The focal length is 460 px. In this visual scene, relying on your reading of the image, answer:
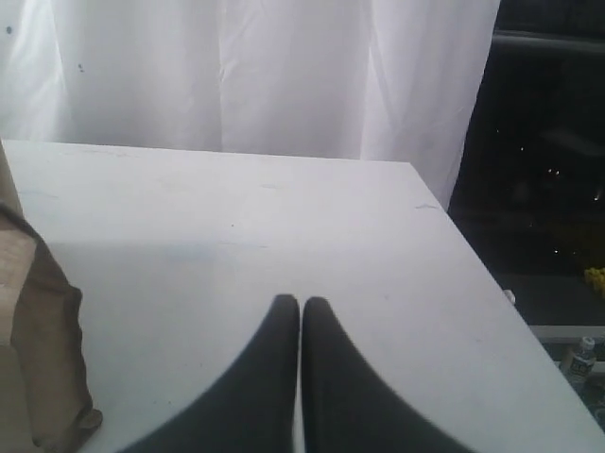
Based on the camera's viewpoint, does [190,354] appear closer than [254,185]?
Yes

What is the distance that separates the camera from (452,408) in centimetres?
33.1

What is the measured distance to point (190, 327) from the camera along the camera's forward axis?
390 mm

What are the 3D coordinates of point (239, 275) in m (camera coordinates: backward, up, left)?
(-0.459, -0.068, 0.061)

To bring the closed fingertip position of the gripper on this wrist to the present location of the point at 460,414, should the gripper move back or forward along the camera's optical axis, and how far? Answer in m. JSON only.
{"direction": "forward", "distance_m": 0.206}

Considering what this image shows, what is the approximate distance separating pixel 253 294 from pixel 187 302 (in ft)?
0.20

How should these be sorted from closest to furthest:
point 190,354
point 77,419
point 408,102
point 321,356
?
point 321,356, point 77,419, point 190,354, point 408,102

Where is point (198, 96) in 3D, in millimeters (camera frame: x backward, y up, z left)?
(-772, 181, 171)

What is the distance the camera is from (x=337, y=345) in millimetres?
90

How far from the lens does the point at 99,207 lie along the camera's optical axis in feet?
1.86

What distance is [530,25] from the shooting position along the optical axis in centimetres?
117.9

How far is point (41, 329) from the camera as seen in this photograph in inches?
10.12

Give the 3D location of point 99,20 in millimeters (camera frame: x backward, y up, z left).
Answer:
(-701, 278, 301)

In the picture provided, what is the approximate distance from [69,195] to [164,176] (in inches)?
4.90

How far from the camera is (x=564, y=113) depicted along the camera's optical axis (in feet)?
4.56

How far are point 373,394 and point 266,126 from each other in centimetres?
75.2

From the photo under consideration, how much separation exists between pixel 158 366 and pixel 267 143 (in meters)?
0.52

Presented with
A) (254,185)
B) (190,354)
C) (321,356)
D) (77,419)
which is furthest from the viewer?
(254,185)

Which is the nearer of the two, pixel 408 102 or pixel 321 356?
pixel 321 356

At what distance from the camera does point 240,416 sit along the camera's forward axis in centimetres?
6.6

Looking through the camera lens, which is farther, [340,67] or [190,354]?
[340,67]

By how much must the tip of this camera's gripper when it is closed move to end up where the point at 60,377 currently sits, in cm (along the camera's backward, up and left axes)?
(-15.4, -6.8, 14.0)

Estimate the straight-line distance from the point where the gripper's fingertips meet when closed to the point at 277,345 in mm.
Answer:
32

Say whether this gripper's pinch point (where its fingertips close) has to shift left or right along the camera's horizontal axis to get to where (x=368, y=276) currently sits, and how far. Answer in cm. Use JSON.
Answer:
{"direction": "right", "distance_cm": 6.7}

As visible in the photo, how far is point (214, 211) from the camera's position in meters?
0.57

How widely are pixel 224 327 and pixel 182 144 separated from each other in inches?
19.12

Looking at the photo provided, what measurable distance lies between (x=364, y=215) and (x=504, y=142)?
1032mm
